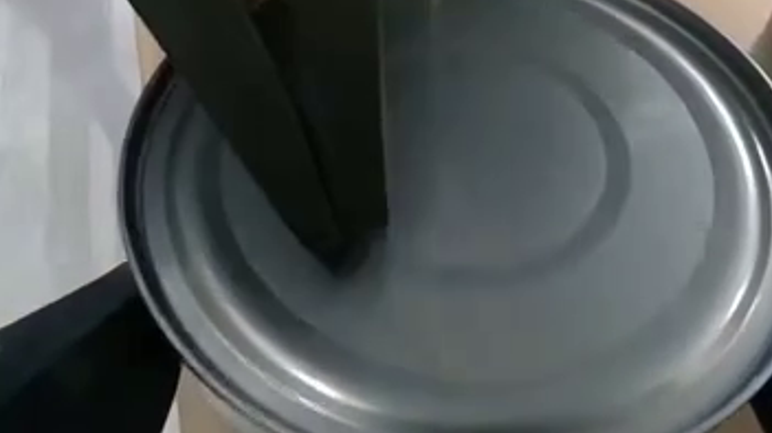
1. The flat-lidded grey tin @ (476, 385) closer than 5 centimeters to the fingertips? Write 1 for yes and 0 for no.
1
